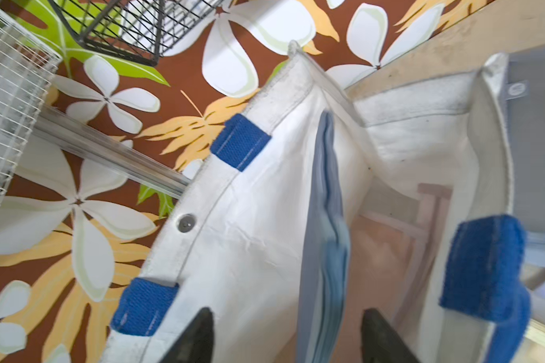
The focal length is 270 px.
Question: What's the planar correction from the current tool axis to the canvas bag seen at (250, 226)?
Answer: Left: 3.7 centimetres and down: 7.3 centimetres.

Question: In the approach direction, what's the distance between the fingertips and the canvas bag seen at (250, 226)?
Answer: Approximately 14.9 centimetres.

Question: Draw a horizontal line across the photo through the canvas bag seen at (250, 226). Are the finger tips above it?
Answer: No.

